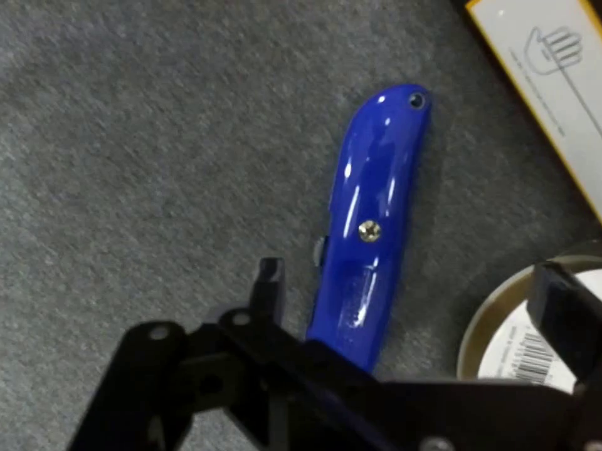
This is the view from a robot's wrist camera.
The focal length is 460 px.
Q: distance between the blue utility knife at (369,188) and the ribbon spool at (505,309), in m? Roughly is fine. Reply in plain English.
Approximately 0.07 meters.
What's the range from the camera to the point at (461,29), in m? Roughly is fine. Reply in plain English.
The point at (461,29) sits about 0.17 meters away.
How much distance separates the camera from the blue utility knife at (369,188), in m? Roughly is fine. Reply in plain English.
About 0.18 meters.
If I'm looking through this camera, how far away is the ribbon spool at (505,309), in m? Roughly is fine. Reply in plain English.
0.18 meters or so.
